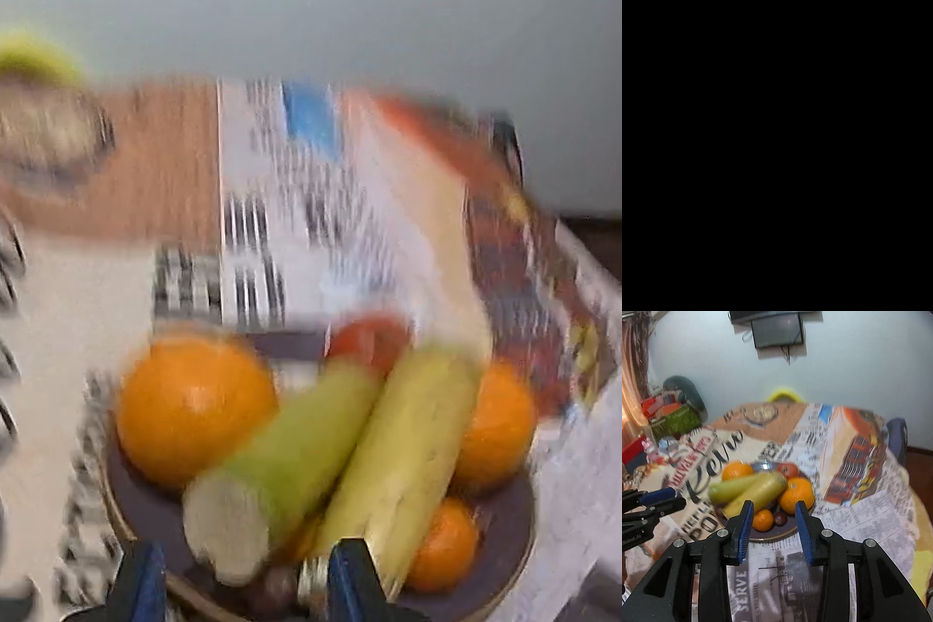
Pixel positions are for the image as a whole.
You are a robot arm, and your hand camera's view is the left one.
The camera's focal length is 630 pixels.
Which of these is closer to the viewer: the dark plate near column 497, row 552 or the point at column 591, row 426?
dark plate near column 497, row 552
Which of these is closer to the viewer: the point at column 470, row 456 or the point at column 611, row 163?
point at column 470, row 456
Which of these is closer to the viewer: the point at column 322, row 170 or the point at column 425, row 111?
point at column 322, row 170
